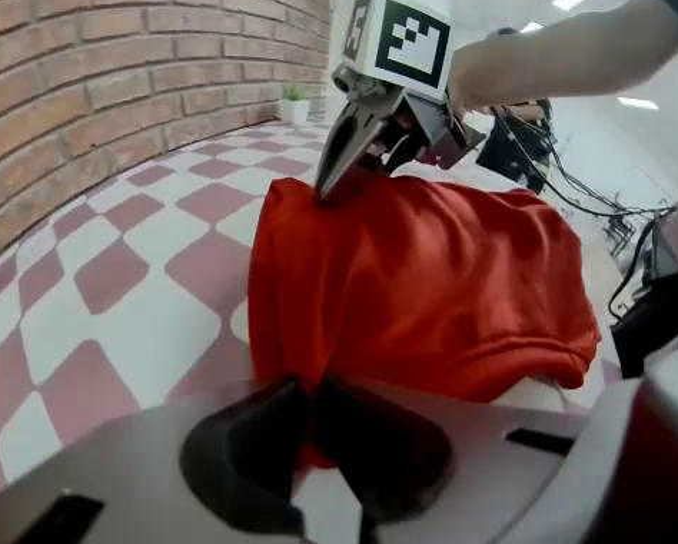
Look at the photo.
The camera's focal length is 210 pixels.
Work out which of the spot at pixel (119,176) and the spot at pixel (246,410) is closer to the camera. the spot at pixel (246,410)
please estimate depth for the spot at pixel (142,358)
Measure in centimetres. 9.8 centimeters
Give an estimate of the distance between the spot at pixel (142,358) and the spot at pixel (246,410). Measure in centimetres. 10.0 centimeters
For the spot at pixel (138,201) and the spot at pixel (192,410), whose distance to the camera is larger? the spot at pixel (138,201)
